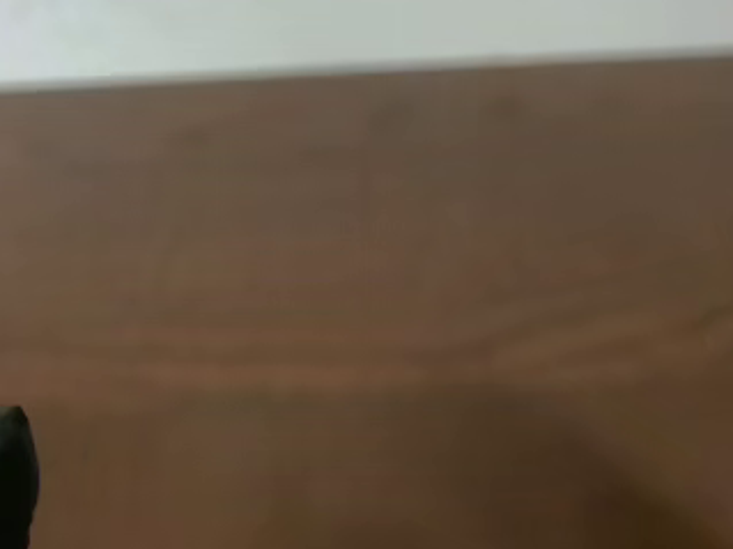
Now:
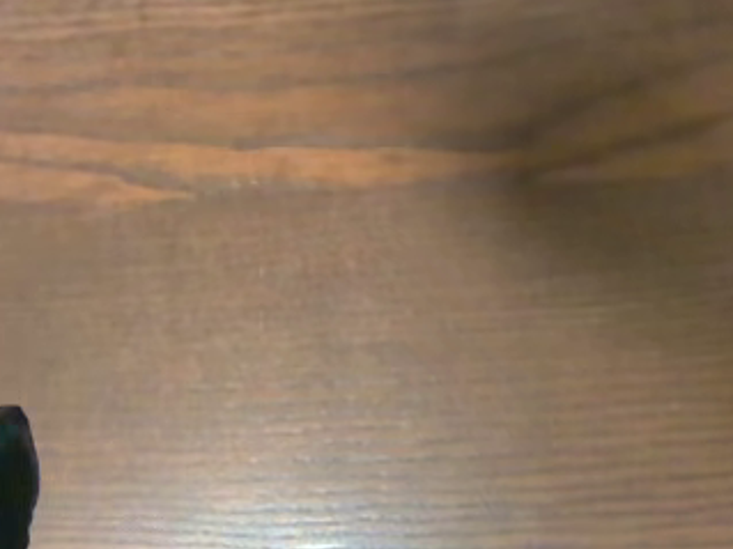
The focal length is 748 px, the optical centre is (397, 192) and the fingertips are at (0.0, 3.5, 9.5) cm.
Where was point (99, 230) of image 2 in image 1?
[119, 421]
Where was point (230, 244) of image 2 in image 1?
[217, 435]
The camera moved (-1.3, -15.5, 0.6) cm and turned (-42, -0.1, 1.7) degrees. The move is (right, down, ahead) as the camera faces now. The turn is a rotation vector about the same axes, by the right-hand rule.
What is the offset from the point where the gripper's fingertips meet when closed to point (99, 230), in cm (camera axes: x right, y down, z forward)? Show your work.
Same point in image 1: (119, 421)
Lens distortion: small
Without the rotation = (119, 421) rotated by (42, 0.1, -1.7) degrees = (105, -147)
Disparity in y = -147 − 230 = -377 px
Pixels from centre = -147 − 192 = -339 px
Depth = (focal length × move down − pixels from centre × move ahead) ÷ disparity = (748 × (-15.5) − (-339) × 0.6) ÷ (-377) = (-11594 − (-203.4)) ÷ (-377) = -11390.6 ÷ (-377) = 30.2 cm
Right of the camera = (x − centre x) × depth ÷ focal length = (99 − 397) × 30.2 ÷ 748 = -12.0 cm
Down from the camera = (y − centre y) × depth ÷ focal length = (230 − 192) × 30.2 ÷ 748 = 1.5 cm
Offset = (right, down, depth) − fingertips = (-12.0, 1.5, 30.2) − (0.0, 3.5, 9.5) = (-12.0, -2.0, 20.7) cm
Is that point where the fingertips would close? no
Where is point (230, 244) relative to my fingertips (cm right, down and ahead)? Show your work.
Same point in image 1: (217, 435)
Lens distortion: small
Without the rotation = (217, 435) rotated by (42, 0.1, -1.7) degrees = (210, -135)
Disparity in y = -135 − 244 = -379 px
Pixels from centre = -135 − 192 = -327 px
Depth = (focal length × move down − pixels from centre × move ahead) ÷ disparity = (748 × (-15.5) − (-327) × 0.6) ÷ (-379) = (-11594 − (-196.2)) ÷ (-379) = -11397.8 ÷ (-379) = 30.1 cm
Right of the camera = (x − centre x) × depth ÷ focal length = (230 − 397) × 30.1 ÷ 748 = -6.7 cm
Down from the camera = (y − centre y) × depth ÷ focal length = (244 − 192) × 30.1 ÷ 748 = 2.1 cm
Offset = (right, down, depth) − fingertips = (-6.7, 2.1, 30.1) − (0.0, 3.5, 9.5) = (-6.7, -1.4, 20.6) cm
Is that point where the fingertips would close? no
